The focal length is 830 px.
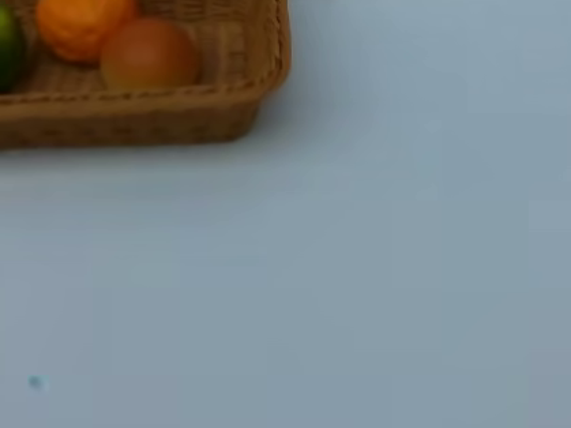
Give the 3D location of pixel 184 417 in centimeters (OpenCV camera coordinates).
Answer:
(-5.1, 10.2, 42.1)

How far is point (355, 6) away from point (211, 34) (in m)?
0.121

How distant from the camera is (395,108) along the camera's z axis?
1.897 ft

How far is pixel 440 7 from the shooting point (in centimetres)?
66.0

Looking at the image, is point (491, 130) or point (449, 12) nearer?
point (491, 130)

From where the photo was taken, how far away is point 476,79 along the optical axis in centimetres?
59.7

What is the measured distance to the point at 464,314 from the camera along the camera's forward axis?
0.459 meters

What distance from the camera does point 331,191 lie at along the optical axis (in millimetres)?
525

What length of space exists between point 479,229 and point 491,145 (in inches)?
3.01

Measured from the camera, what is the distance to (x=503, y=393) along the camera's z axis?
0.426 meters

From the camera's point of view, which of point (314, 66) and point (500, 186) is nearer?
point (500, 186)

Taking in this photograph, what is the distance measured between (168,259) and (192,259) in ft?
0.048

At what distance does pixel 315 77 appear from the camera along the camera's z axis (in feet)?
1.984

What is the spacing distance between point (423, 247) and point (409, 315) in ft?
0.164

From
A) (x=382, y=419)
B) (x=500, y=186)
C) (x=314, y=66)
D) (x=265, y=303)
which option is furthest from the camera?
(x=314, y=66)

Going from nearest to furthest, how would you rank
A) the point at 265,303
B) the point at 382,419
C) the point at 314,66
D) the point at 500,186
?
1. the point at 382,419
2. the point at 265,303
3. the point at 500,186
4. the point at 314,66

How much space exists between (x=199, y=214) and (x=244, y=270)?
5.4 cm

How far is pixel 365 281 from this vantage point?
1.560 feet

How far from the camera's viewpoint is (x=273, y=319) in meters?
0.460

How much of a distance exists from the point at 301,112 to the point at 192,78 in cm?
7.9

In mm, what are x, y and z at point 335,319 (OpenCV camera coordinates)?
(28, 58, 459)

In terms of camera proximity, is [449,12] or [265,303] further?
[449,12]

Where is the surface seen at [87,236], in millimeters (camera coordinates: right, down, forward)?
(-120, 14, 504)
